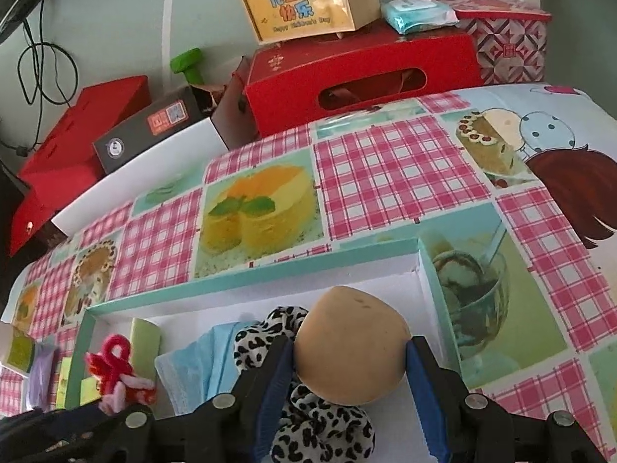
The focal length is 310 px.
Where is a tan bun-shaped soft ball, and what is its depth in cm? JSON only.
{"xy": [350, 348], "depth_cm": 11.1}
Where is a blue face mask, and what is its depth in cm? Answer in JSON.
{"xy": [201, 371], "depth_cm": 14.9}
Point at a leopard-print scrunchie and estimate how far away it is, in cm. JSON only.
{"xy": [322, 445], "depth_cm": 10.2}
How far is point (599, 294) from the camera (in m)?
0.14
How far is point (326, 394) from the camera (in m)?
0.11
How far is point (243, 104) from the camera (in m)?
0.42
